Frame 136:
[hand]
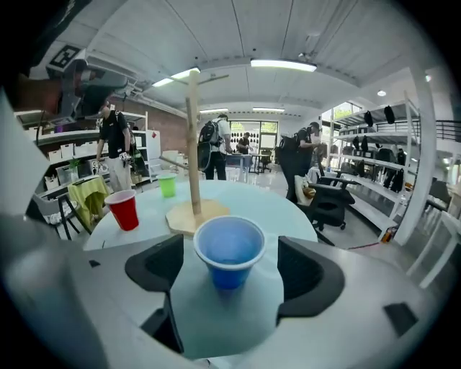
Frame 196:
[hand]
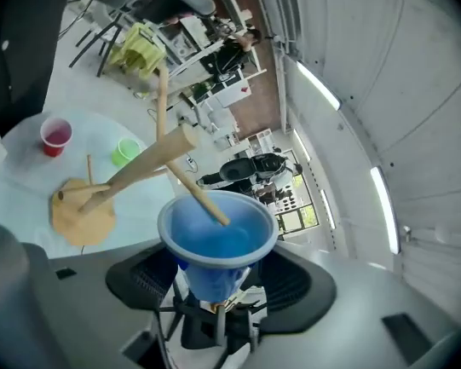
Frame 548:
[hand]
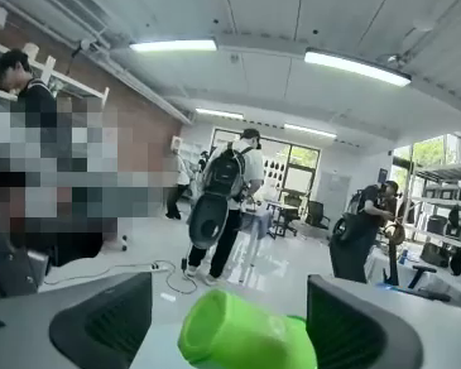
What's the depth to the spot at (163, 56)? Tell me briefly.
The spot at (163, 56) is at a depth of 286.5 centimetres.
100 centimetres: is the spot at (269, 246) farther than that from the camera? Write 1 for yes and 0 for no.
1
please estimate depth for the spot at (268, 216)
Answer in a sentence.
As far as I can tell, the spot at (268, 216) is 223.9 centimetres from the camera.
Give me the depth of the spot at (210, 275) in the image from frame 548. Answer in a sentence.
Seen from the camera, the spot at (210, 275) in the image from frame 548 lies at a depth of 191.5 centimetres.
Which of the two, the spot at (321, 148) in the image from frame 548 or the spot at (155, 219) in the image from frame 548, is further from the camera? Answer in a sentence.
From the camera's viewpoint, the farther of the spot at (321, 148) in the image from frame 548 and the spot at (155, 219) in the image from frame 548 is the spot at (321, 148) in the image from frame 548.
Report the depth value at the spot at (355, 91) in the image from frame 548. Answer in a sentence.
The depth at the spot at (355, 91) in the image from frame 548 is 252.6 centimetres.
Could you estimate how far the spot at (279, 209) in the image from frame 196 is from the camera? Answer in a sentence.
The z-distance from the camera to the spot at (279, 209) in the image from frame 196 is 549.0 centimetres.
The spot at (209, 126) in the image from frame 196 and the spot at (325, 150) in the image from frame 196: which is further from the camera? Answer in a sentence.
Given the spot at (209, 126) in the image from frame 196 and the spot at (325, 150) in the image from frame 196, the farther one from the lens is the spot at (325, 150) in the image from frame 196.
